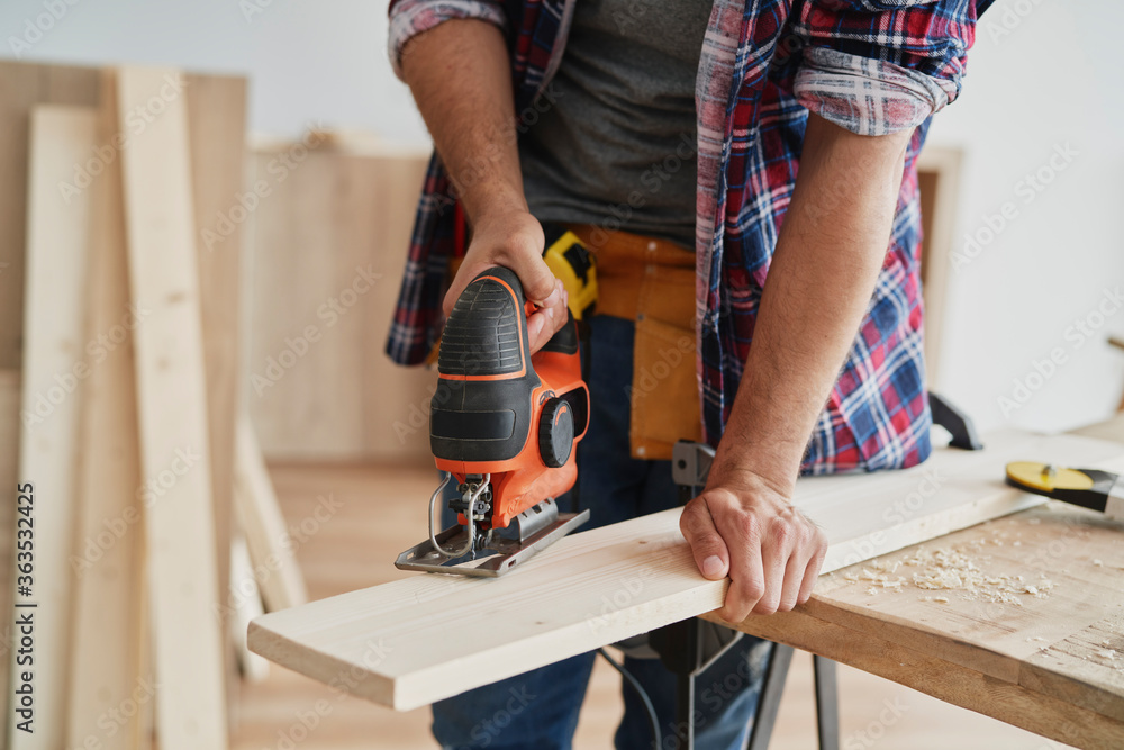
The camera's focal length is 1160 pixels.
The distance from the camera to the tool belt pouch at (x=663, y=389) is 92.9 centimetres.
